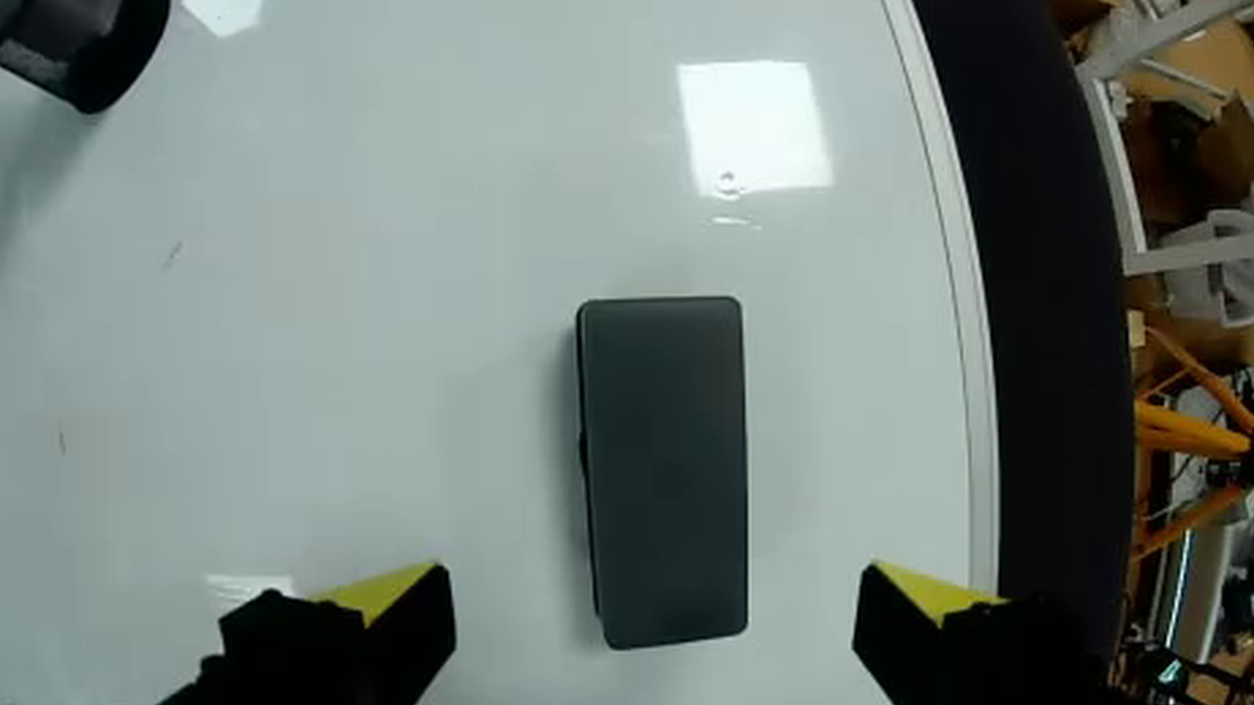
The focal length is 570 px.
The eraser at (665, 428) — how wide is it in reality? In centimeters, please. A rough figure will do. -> 5 centimeters
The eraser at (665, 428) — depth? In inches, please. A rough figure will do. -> 6 inches
